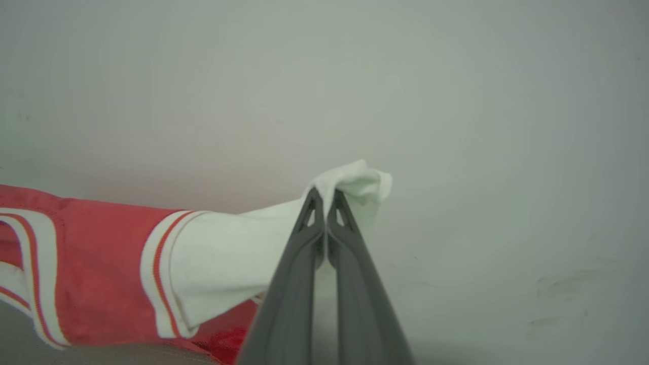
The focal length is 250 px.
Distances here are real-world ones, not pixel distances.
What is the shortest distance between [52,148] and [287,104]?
1.050ft

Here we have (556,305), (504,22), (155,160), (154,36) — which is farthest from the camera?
(556,305)

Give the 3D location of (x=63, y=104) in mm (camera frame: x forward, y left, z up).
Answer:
(271, 301, 86)

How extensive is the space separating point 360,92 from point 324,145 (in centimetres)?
6.6

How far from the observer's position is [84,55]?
24.7 centimetres

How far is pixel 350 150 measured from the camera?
0.890 feet

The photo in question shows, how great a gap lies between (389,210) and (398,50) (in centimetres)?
17.6

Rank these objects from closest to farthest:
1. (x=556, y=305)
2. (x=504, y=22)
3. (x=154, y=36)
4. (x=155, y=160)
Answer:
(x=504, y=22) < (x=154, y=36) < (x=155, y=160) < (x=556, y=305)

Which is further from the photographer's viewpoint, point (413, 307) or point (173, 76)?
point (413, 307)

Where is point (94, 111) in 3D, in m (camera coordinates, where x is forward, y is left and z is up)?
(0.271, 0.261, 0.078)

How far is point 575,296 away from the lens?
1.167 ft

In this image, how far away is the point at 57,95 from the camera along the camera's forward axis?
0.27m

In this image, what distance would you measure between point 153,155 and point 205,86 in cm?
11.6

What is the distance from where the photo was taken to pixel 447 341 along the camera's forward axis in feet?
1.43

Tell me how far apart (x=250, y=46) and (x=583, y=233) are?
0.45m

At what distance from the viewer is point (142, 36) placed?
23.6cm

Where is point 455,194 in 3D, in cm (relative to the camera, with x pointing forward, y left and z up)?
(28.8, -15.4, -1.8)

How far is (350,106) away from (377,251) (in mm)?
200

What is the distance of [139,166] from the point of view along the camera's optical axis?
0.995 feet

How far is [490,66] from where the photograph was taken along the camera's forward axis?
0.723ft

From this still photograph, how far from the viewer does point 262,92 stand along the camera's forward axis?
0.813ft

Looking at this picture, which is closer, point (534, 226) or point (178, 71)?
point (178, 71)
